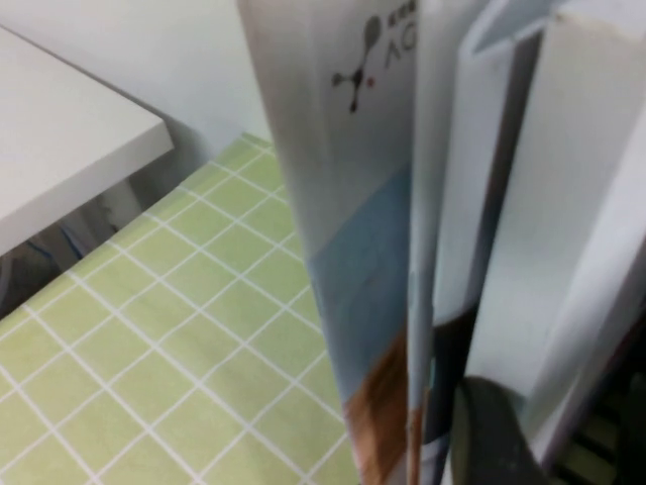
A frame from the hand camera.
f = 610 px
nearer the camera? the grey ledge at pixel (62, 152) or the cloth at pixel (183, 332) The cloth sits closer.
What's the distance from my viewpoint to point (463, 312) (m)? I'd estimate 0.11 m.
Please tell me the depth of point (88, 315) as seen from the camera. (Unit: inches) That's 18 in.
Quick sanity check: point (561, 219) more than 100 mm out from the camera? no
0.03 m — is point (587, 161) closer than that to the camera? no
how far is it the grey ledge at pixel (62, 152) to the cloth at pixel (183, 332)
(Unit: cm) Somewhere around 28 cm.
